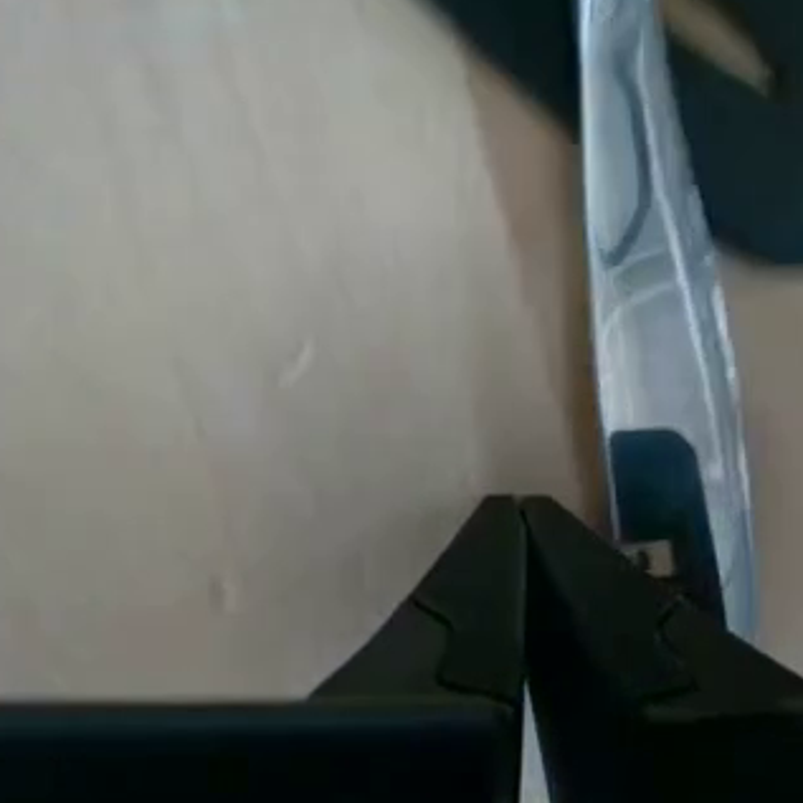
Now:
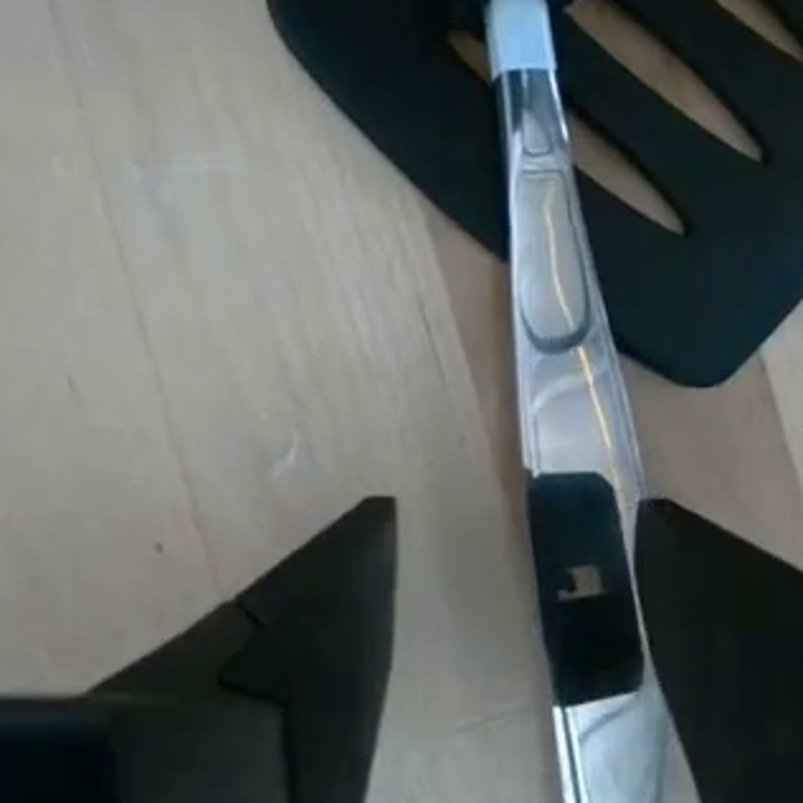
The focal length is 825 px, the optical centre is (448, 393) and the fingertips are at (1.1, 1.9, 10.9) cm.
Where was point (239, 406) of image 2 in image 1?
[243, 299]
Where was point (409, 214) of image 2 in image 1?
[443, 60]
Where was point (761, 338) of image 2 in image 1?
out of view
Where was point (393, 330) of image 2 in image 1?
[424, 204]
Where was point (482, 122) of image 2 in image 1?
out of view
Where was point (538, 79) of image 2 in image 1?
out of view
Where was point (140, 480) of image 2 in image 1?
[131, 389]
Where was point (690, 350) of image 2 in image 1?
[777, 224]
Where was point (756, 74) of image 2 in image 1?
out of view
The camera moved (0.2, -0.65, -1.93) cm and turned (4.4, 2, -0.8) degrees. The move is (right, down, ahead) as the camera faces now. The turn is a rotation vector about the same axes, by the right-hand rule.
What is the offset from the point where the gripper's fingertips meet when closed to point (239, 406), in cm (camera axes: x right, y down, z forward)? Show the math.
In image 1: (243, 299)
Lens distortion: small
Corrected for the turn = (243, 299) rotated by (-4.4, -2, 0.8) degrees = (214, 359)
Parallax in y = 359 - 406 = -47 px
Pixels from centre = 359 - 393 = -34 px
Depth = (focal length * move down - pixels from centre * move ahead) / parallax = (825 * (-0.65) - (-34) * (-1.93)) / (-47) = (-536.25 - 65.62) / (-47) = -601.87 / (-47) = 12.8 cm
Right of the camera = (x - centre x) * depth / focal length = (239 - 448) * 12.8 / 825 = -3.2 cm
Down from the camera = (y - centre y) * depth / focal length = (406 - 393) * 12.8 / 825 = 0.2 cm
Offset = (right, down, depth) - fingertips = (-3.2, 0.2, 12.8) - (1.1, 1.9, 10.9) = (-4.3, -1.7, 1.9) cm
Is that point where the fingertips would close? no
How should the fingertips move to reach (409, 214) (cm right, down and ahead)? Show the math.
In image 1: (443, 60)
Lens distortion: small
Corrected for the turn = (443, 60) rotated by (-4.4, -2, 0.8) degrees = (419, 131)
Parallax in y = 131 - 214 = -83 px
Pixels from centre = 131 - 393 = -262 px
Depth = (focal length * move down - pixels from centre * move ahead) / parallax = (825 * (-0.65) - (-262) * (-1.93)) / (-83) = (-536.25 - 505.66) / (-83) = -1041.91 / (-83) = 12.6 cm
Right of the camera = (x - centre x) * depth / focal length = (409 - 448) * 12.6 / 825 = -0.6 cm
Down from the camera = (y - centre y) * depth / focal length = (214 - 393) * 12.6 / 825 = -2.7 cm
Offset = (right, down, depth) - fingertips = (-0.6, -2.7, 12.6) - (1.1, 1.9, 10.9) = (-1.7, -4.6, 1.7) cm
Is that point where the fingertips would close? no
